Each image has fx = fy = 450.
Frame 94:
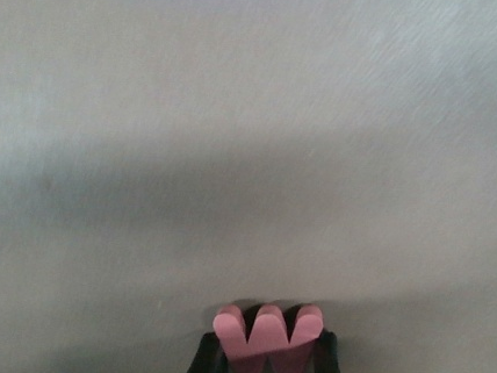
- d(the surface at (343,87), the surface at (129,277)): 9.7 cm
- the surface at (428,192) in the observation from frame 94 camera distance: 14.4 cm
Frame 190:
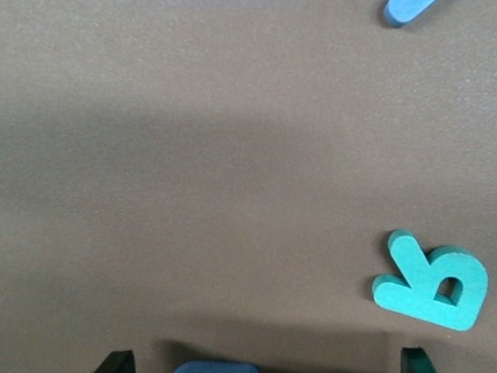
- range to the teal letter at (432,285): 13.7 cm
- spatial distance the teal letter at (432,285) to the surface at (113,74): 12.4 cm
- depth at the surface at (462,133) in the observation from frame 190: 13.7 cm
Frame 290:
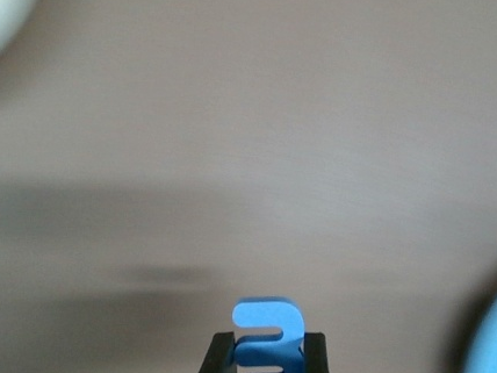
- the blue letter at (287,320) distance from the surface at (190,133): 14.7 cm
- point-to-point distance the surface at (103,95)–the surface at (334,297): 17.4 cm
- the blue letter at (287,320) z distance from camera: 14.1 cm
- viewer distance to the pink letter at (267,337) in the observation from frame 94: 14.3 cm
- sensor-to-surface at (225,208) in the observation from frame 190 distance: 15.3 cm
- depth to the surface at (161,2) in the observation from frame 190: 14.7 cm
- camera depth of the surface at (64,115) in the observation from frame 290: 25.7 cm
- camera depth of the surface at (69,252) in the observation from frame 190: 16.5 cm
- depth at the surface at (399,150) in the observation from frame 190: 14.1 cm
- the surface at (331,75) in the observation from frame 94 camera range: 14.3 cm
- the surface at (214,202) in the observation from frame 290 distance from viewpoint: 26.0 cm
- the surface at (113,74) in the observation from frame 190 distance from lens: 15.3 cm
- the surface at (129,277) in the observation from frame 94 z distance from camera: 16.1 cm
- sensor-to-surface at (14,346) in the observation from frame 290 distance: 24.9 cm
